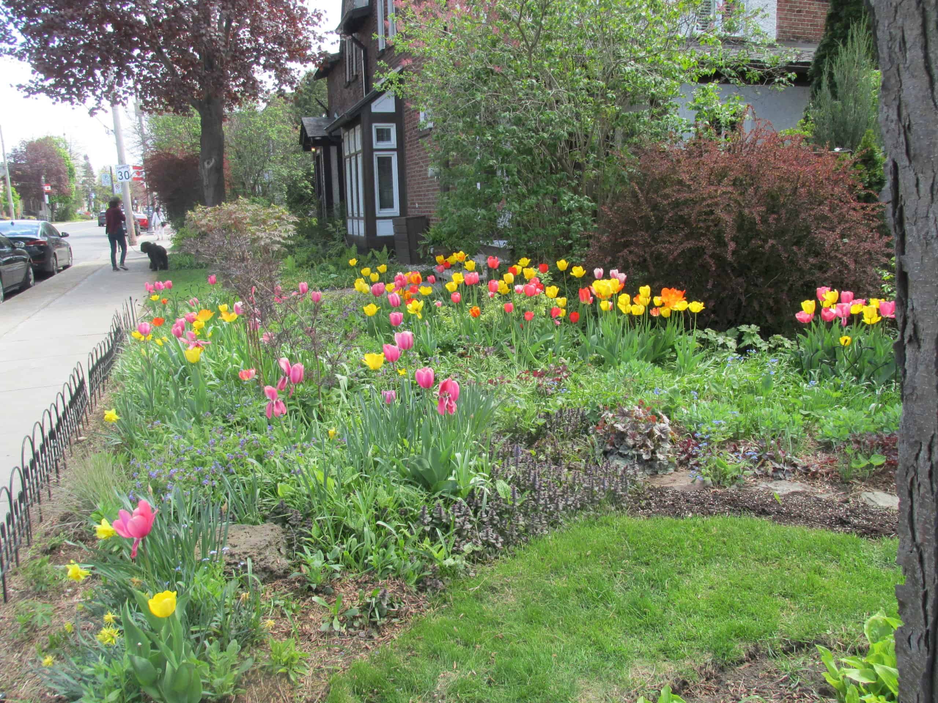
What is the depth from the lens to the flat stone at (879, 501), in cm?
348.2
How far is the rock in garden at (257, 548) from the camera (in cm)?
301.6
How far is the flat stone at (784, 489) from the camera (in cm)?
368.4
